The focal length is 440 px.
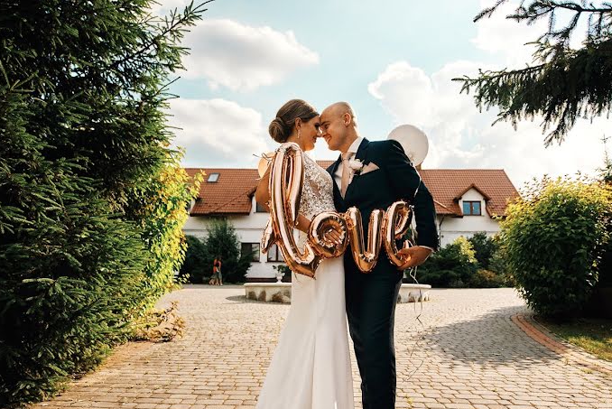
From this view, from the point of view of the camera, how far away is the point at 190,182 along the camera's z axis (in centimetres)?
783

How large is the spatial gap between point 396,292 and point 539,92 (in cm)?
362

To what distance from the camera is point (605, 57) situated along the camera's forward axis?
4.32 metres

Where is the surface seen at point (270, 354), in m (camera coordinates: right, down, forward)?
(-0.53, 2.28, 6.63)

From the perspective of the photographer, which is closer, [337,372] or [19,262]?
[337,372]

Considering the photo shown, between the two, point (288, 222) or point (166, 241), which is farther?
point (166, 241)

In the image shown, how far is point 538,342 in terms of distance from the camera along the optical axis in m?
7.71

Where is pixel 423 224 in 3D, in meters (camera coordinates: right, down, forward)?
(0.81, 0.14, 2.97)

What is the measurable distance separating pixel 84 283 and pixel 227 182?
32.4 m

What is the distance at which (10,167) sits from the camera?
387 cm

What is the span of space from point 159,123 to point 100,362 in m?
3.09

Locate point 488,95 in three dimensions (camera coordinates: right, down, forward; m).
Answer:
(2.39, -1.42, 5.64)

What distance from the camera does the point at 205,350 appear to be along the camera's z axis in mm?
6925

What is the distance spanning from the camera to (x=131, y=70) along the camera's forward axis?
17.3ft

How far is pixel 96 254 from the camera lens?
4410 mm

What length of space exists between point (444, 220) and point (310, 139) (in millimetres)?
31087

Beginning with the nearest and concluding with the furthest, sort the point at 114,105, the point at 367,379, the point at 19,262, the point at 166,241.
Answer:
the point at 367,379 → the point at 19,262 → the point at 114,105 → the point at 166,241

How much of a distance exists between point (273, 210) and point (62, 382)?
3350mm

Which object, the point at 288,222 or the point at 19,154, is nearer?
the point at 288,222

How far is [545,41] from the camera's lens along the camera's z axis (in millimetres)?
5068

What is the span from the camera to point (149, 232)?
6.81 metres

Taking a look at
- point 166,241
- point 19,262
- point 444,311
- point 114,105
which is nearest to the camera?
point 19,262

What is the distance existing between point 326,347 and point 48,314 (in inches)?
108
